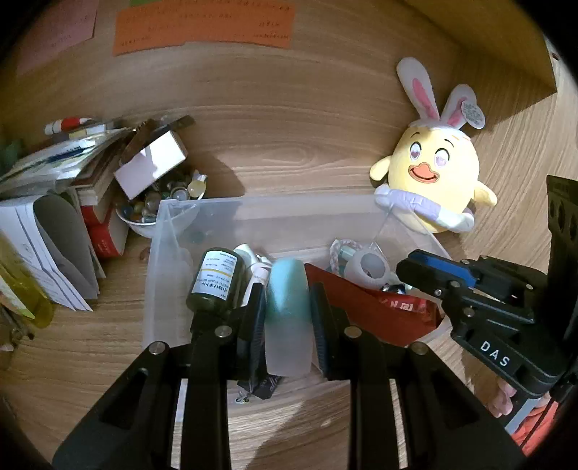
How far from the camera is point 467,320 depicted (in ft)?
0.27

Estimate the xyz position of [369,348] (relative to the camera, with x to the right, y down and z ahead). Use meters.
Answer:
(0.029, 0.041, 0.069)

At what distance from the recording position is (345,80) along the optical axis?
0.803ft

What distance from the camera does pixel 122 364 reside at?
0.416 feet

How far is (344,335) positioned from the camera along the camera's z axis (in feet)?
0.26

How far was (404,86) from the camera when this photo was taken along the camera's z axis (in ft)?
0.84

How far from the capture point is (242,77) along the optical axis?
0.21 meters

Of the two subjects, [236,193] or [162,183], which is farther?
[236,193]

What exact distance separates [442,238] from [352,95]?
28.6 cm

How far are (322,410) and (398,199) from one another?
10.68 inches

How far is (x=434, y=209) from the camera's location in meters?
0.25

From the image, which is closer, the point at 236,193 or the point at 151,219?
the point at 151,219

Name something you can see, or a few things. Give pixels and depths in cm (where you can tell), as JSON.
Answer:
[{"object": "dark green bottle", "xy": [213, 282], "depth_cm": 15.8}, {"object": "clear plastic bin", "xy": [267, 208]}, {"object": "teal cap", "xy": [289, 317], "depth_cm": 10.7}, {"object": "red packet", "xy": [365, 311], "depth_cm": 16.0}, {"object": "yellow plush chick", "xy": [432, 170], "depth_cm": 25.4}]

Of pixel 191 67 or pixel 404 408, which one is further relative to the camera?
pixel 191 67

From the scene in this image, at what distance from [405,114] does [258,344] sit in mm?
401

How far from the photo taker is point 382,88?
0.26 m

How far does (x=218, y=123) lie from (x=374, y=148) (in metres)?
0.26

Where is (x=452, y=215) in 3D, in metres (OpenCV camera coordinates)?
(0.220, -0.025, 0.240)
